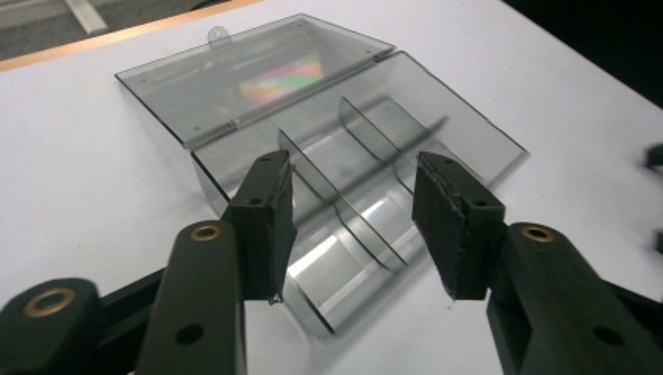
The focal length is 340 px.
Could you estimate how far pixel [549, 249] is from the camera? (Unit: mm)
69 millimeters.

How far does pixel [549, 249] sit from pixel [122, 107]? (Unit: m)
0.278 meters.

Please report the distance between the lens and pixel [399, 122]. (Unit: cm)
28.3 centimeters.

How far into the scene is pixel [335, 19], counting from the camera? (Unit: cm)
35.7 centimeters.

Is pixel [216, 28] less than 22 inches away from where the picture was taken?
Yes.

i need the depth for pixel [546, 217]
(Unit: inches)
10.3 inches.

